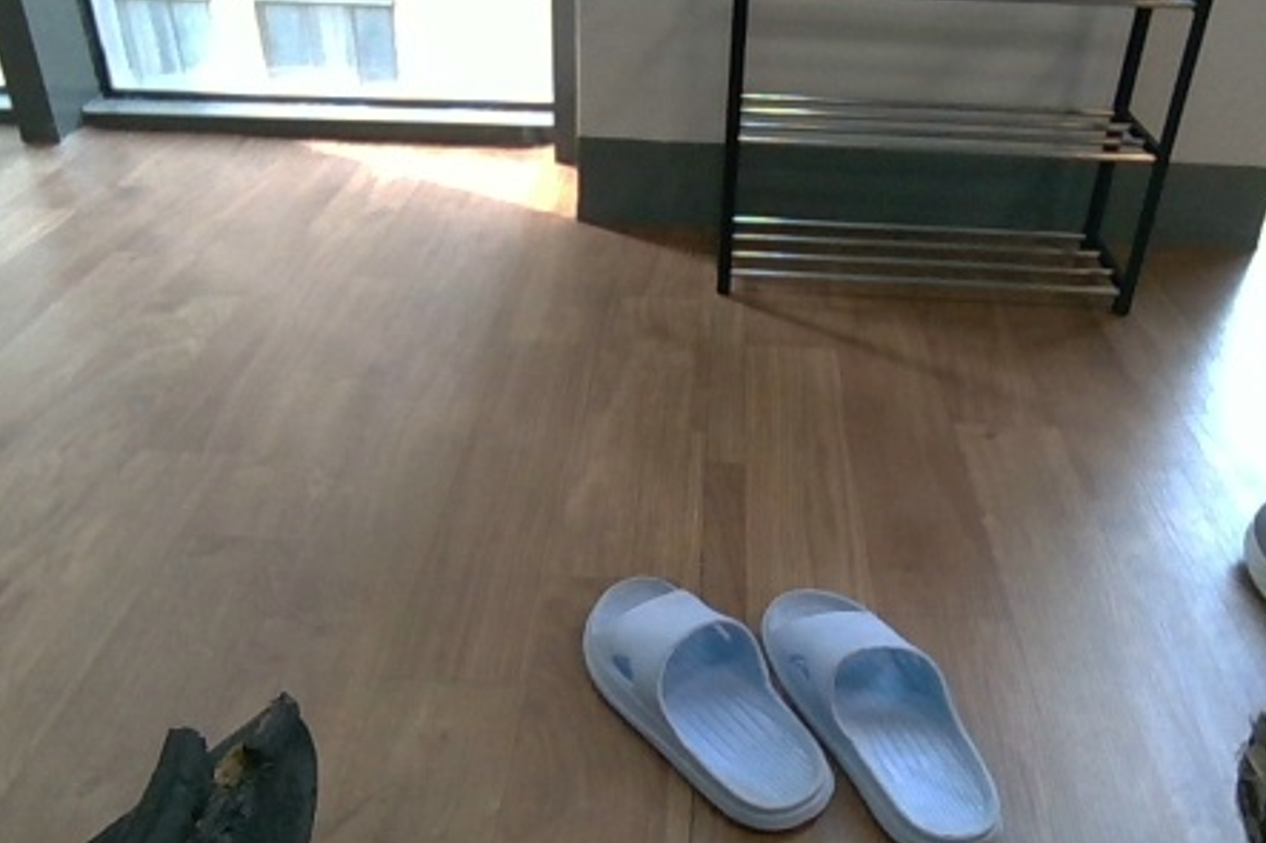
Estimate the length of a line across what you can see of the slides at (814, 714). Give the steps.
True span ≈ 26.1 cm
Edge pixels: (593, 676), (971, 741)
Span in the image = √((971 - 593)² + (741 - 676)²) = 384 px
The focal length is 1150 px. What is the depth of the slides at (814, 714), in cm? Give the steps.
Distance from the camera = focal length × true span / span in the image = 1150 × 26.1 / 384 = 78.2 cm
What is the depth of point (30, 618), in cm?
87.4
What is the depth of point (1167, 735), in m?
0.795
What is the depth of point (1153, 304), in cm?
140.7
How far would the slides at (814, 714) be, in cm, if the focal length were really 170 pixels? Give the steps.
Distance from the camera = focal length × true span / span in the image = 170 × 26.1 / 384 = 11.6 cm
